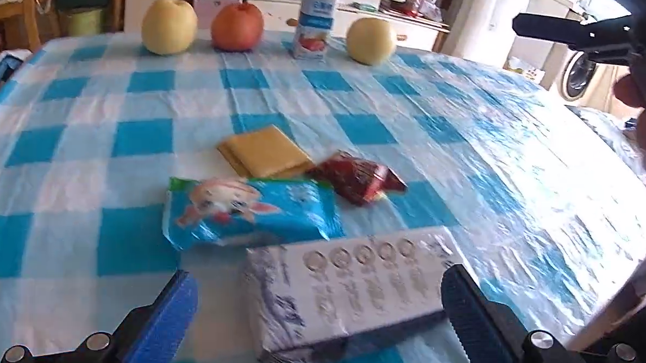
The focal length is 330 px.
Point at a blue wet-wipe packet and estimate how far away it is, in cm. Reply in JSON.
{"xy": [251, 215], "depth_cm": 18.8}
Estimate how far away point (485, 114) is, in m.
0.48
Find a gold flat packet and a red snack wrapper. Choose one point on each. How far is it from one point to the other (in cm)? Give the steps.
Gold flat packet: at (264, 150), depth ≈ 27.1 cm
Red snack wrapper: at (359, 177), depth ≈ 25.2 cm
Gap across the image ≈ 7.9 cm
Depth gap = 27.1 − 25.2 = 1.9 cm
Total distance = √(gap across the image² + depth gap²) = √(7.9² + 1.9²) = 8.1 cm
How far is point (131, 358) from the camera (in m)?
0.06
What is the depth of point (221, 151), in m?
0.27
